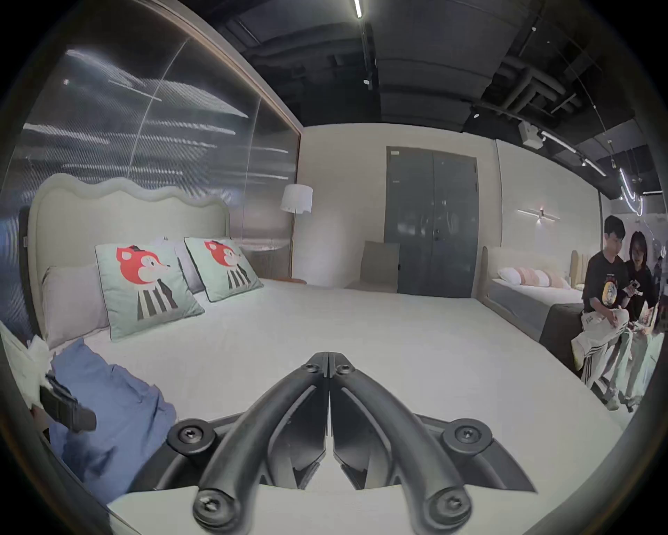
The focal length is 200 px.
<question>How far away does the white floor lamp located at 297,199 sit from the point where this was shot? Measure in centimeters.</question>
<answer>210.8 centimeters</answer>
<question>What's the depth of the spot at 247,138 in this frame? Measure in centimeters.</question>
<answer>164.1 centimeters</answer>
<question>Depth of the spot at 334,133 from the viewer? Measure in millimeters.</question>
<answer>2674 millimeters</answer>
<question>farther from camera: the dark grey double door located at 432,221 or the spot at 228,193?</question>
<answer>The dark grey double door located at 432,221</answer>
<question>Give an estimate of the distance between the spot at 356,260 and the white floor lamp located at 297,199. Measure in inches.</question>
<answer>48.6 inches</answer>
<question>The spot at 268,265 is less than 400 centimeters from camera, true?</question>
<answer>Yes</answer>
